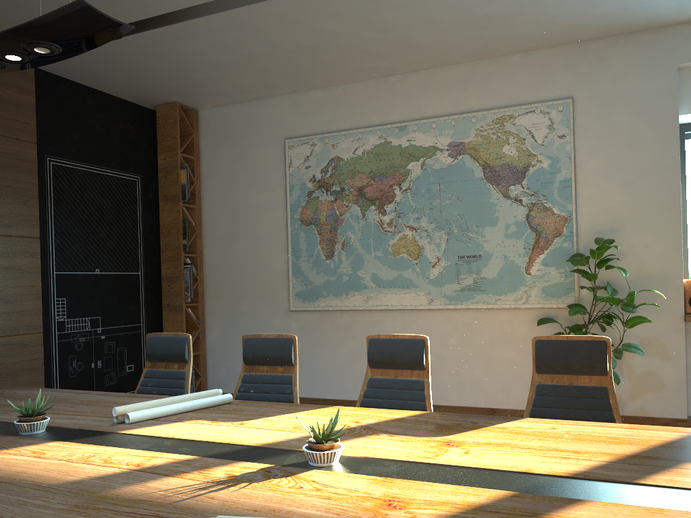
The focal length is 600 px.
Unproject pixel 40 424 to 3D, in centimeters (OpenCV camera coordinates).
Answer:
(-139, 63, 271)

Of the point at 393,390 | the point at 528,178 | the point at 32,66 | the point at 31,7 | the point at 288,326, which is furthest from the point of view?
the point at 288,326

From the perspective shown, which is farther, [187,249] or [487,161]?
[187,249]

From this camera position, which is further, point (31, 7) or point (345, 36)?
point (345, 36)

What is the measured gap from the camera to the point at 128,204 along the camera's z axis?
7.15 metres

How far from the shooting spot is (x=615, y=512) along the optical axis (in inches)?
63.0

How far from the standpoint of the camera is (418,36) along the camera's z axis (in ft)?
18.2

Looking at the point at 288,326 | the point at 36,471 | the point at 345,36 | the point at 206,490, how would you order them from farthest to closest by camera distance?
the point at 288,326, the point at 345,36, the point at 36,471, the point at 206,490

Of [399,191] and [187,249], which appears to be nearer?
[399,191]

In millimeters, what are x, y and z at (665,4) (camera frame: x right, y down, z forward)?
(2706, -2386, 5051)

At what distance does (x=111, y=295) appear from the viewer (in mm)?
6861

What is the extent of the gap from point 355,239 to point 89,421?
4262mm

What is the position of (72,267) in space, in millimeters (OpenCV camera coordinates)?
(-2915, -205, 6383)

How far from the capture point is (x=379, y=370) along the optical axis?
361 cm

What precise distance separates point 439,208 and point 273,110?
95.4 inches

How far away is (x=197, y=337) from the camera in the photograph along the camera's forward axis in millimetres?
7572

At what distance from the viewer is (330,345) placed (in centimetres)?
696

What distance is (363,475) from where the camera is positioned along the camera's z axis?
1981 millimetres

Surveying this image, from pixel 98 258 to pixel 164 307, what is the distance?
1.03 m

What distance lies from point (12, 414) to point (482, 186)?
472 cm

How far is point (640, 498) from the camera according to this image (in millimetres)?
1713

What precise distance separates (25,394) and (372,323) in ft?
12.4

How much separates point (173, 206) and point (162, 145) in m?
0.78
